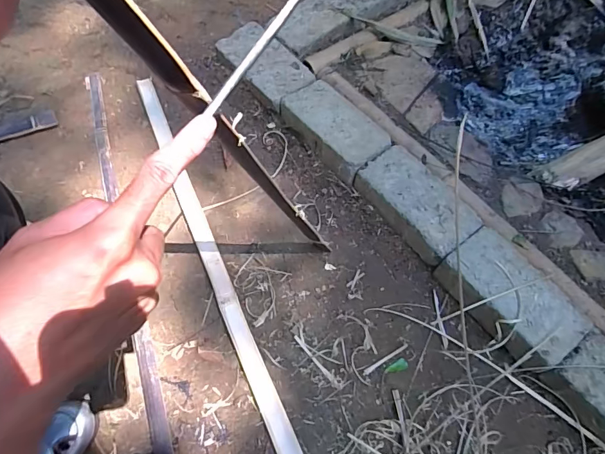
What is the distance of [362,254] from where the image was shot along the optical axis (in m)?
0.713

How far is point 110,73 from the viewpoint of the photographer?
2.867 ft

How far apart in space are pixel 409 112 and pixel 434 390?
1.664 ft

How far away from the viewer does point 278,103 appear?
791 millimetres

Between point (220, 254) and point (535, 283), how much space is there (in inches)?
19.82

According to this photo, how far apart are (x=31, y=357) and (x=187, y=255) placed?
52.1 centimetres

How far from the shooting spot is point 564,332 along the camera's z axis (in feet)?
1.927

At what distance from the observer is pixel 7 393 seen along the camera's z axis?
6.86 inches

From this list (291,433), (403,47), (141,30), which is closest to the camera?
(141,30)

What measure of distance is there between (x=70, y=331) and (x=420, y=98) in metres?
0.774

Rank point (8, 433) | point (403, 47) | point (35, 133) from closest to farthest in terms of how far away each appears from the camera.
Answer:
point (8, 433) < point (35, 133) < point (403, 47)

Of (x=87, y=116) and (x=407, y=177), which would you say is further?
(x=87, y=116)

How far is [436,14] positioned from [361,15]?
18.5cm

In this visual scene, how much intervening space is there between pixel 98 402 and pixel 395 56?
846 millimetres

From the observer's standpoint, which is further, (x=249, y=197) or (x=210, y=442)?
(x=249, y=197)

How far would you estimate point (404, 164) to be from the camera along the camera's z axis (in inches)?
28.29

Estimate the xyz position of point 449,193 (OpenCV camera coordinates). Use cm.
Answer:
(25.0, -5.8, 69.4)

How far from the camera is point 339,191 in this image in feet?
2.459

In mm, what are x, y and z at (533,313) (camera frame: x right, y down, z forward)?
(339, 127, 595)

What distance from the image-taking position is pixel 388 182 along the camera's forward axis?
700mm

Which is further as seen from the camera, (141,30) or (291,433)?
(291,433)

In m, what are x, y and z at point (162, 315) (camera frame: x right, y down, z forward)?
(-0.223, 0.141, 0.647)

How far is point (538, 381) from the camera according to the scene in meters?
0.609
